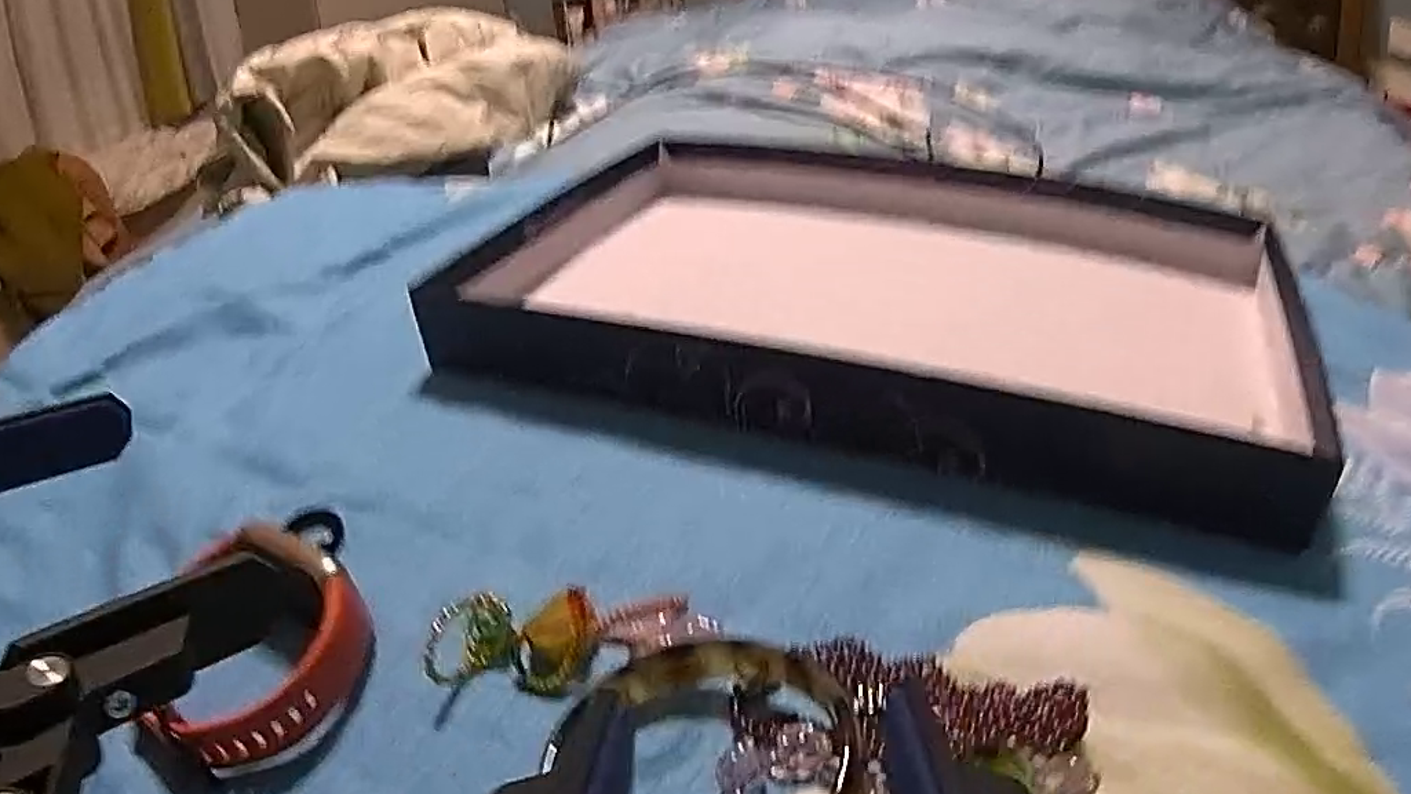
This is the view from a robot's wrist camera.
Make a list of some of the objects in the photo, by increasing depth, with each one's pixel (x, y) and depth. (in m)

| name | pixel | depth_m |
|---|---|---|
| green beaded ring | [489, 640] | 0.188 |
| black shallow box | [1104, 348] | 0.280 |
| beige blanket | [411, 91] | 0.832 |
| pillow | [138, 171] | 1.688 |

